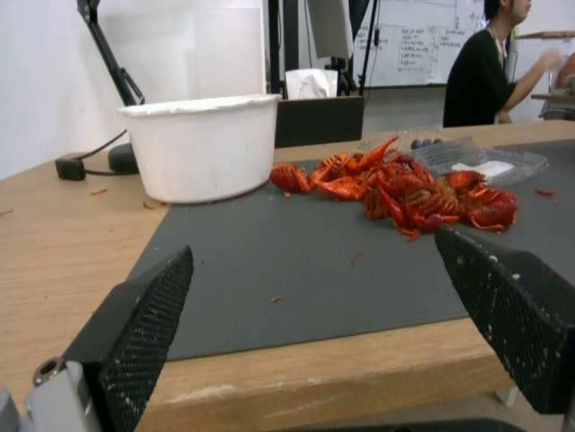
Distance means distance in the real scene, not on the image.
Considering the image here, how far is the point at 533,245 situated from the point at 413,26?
2.60 meters

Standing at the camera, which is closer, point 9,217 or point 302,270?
point 302,270

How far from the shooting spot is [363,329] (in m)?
0.18

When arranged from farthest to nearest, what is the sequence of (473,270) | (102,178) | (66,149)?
(66,149)
(102,178)
(473,270)

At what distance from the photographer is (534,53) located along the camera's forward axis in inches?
95.42

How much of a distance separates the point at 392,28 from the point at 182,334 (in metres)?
2.68

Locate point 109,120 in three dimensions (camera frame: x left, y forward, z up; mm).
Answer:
(434, 702, 184)

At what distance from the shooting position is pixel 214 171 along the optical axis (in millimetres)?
354

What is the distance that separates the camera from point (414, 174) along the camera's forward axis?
0.32 m

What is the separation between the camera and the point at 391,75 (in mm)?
2472

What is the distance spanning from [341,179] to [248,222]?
135mm

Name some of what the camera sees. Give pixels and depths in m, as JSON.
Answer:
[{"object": "white bowl", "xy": [201, 147], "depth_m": 0.337}]

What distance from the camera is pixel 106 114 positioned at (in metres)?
0.70

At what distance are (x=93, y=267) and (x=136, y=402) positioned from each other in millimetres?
229

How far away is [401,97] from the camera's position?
8.843 ft

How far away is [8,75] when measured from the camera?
2.123ft

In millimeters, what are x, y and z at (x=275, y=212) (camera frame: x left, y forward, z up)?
(14, 334, 7)

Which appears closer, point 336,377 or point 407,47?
point 336,377
